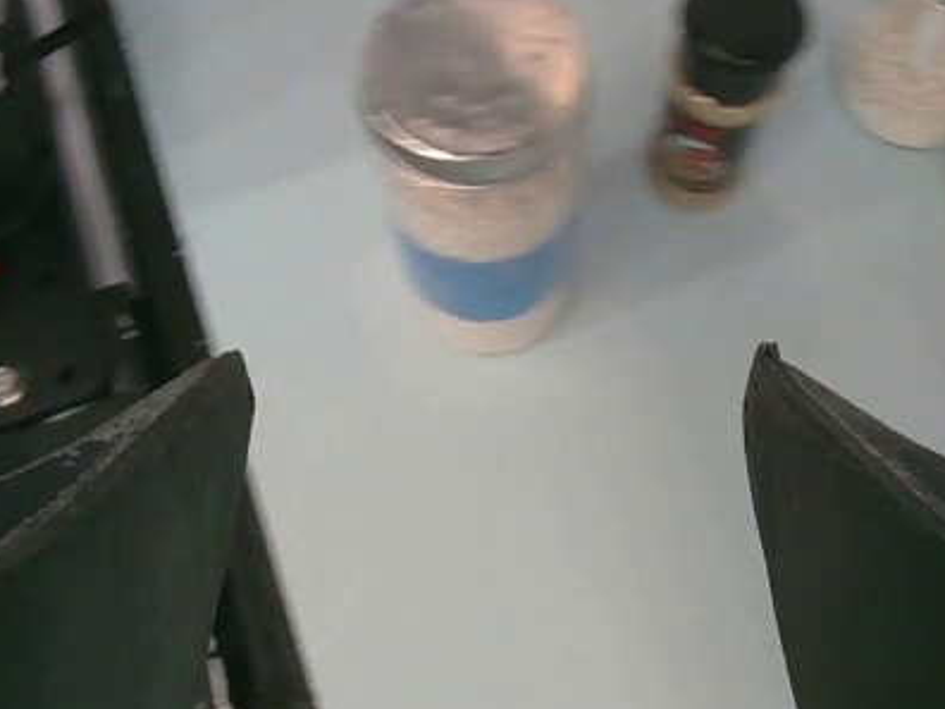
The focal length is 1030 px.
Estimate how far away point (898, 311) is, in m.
0.386
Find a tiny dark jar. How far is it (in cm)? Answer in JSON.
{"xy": [745, 5], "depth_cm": 31.3}
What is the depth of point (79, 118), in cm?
42.4
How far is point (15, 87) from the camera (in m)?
0.418
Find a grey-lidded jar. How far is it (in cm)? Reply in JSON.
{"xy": [471, 48], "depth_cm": 25.6}
